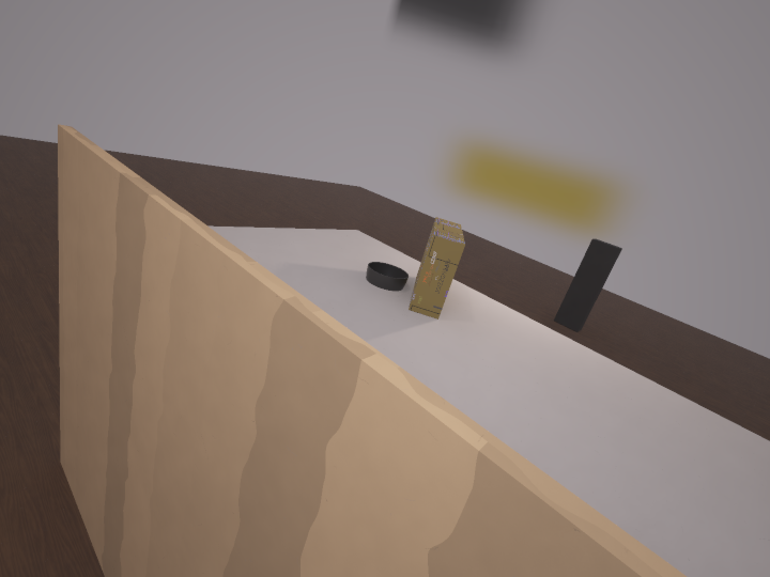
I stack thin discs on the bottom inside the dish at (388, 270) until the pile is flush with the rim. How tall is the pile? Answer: around 2.9cm
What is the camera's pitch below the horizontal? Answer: around 20 deg
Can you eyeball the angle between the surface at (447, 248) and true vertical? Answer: around 0 deg
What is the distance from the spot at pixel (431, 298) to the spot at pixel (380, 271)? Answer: around 20.6cm
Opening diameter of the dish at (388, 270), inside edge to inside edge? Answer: around 9.3cm
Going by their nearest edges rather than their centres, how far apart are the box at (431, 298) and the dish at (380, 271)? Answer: around 2.0cm
